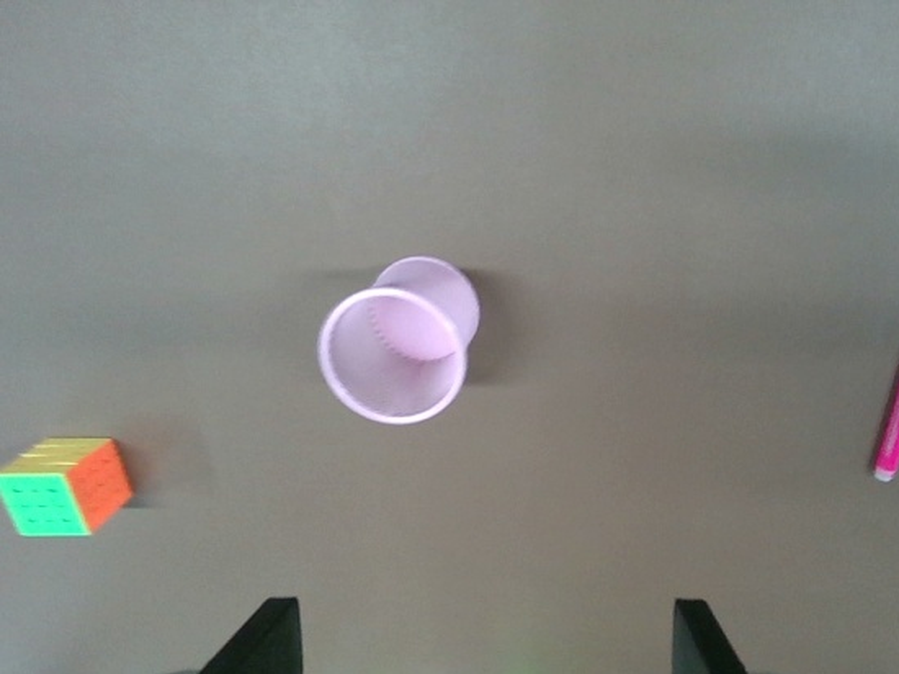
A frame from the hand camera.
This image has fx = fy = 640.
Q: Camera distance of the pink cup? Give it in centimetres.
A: 47.9
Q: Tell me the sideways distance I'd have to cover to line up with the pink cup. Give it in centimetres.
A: left: 9.0
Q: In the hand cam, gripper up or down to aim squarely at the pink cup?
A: up
